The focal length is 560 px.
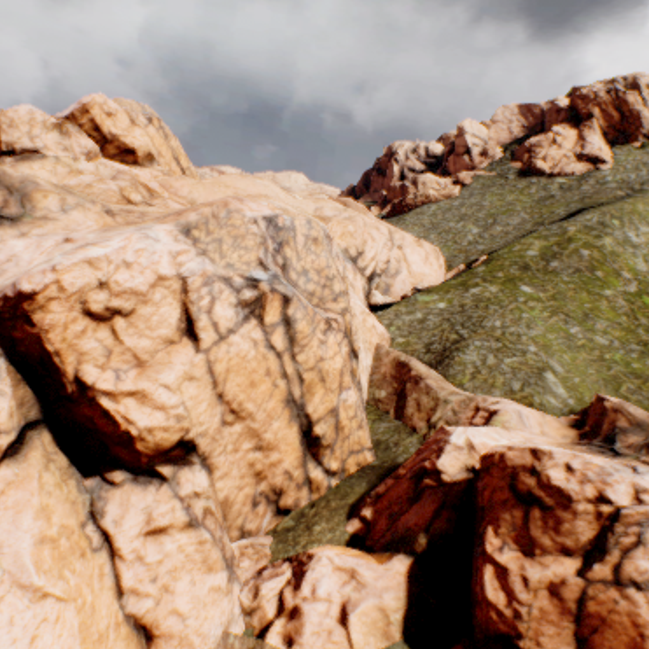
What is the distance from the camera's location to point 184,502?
22226 millimetres

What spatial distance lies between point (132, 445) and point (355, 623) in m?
10.6

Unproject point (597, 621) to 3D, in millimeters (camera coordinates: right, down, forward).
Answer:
(8036, 8807, 17285)

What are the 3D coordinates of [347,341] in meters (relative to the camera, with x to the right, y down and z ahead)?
(1.19, 0.96, 31.43)

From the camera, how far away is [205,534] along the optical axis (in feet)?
72.0

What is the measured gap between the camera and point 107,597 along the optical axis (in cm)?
1987

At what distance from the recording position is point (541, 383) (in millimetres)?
36265

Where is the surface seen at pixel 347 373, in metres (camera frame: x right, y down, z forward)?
(1.15, 2.64, 30.54)

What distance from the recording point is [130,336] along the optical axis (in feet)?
72.9

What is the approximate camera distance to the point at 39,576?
1797cm

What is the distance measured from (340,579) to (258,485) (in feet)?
20.0

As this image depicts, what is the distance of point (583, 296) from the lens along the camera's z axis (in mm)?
47471

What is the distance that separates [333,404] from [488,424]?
868cm

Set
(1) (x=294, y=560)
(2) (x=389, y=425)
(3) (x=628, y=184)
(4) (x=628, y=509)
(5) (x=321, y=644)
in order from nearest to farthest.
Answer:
(4) (x=628, y=509) < (5) (x=321, y=644) < (1) (x=294, y=560) < (2) (x=389, y=425) < (3) (x=628, y=184)

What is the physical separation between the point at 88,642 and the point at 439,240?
211 feet

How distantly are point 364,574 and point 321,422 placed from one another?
813 cm

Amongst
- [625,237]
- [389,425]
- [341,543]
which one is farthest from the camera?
[625,237]

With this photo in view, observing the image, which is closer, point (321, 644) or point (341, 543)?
point (321, 644)

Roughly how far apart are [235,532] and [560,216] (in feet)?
188

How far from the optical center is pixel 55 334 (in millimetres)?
20618

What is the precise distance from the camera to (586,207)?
6663cm

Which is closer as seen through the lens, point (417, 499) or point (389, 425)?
point (417, 499)

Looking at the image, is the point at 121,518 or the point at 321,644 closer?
the point at 321,644
